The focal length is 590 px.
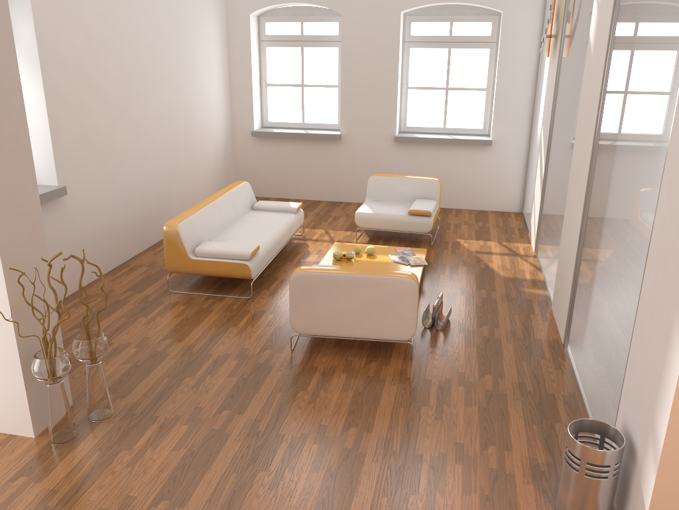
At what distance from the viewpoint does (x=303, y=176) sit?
8.78 m

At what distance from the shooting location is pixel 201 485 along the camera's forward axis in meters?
3.02

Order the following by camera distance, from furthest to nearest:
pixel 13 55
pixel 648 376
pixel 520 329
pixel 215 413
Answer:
pixel 520 329 → pixel 215 413 → pixel 13 55 → pixel 648 376

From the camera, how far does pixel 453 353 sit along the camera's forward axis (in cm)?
438

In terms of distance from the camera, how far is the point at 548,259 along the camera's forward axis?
5668mm

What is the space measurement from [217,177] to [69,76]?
3351 mm

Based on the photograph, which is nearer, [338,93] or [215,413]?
[215,413]

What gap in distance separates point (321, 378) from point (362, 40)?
5470mm

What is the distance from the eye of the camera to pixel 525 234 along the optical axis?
7.29m

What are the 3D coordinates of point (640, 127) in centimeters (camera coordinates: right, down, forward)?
(155, -66, 303)

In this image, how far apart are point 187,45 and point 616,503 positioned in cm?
659

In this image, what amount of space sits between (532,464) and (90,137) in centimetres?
464

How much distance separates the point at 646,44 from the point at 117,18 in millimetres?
4796

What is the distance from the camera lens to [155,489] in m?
2.99

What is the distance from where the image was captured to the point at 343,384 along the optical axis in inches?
156

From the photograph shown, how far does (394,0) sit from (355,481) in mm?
6539

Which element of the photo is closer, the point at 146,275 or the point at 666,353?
the point at 666,353

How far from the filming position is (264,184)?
8.95m

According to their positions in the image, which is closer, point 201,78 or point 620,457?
point 620,457

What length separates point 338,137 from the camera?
8.40 metres

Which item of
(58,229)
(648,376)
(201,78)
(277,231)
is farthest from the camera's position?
(201,78)

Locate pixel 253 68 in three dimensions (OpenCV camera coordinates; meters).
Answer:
(-1.24, -2.69, 8.49)

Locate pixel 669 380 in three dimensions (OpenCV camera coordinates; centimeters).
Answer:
(130, 49, 231)
